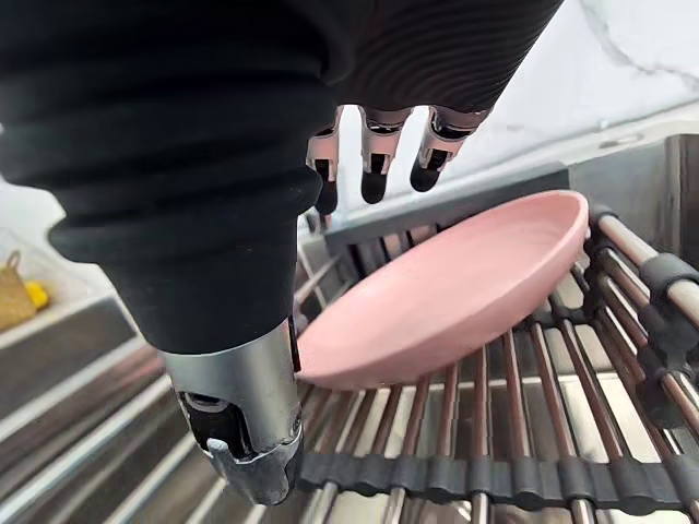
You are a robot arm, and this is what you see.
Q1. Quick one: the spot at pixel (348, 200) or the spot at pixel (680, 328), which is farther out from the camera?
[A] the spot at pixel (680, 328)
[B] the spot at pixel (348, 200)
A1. B

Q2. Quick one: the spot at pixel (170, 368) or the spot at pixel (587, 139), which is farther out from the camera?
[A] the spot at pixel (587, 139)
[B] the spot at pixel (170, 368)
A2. A

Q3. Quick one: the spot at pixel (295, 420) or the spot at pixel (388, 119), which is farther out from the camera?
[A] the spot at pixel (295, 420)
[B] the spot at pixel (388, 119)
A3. B

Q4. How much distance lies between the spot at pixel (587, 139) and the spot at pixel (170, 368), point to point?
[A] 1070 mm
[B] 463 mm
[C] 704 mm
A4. B

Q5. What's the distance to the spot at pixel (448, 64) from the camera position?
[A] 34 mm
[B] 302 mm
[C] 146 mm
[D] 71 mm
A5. D

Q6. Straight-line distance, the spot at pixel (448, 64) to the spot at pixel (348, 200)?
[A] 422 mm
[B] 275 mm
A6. A

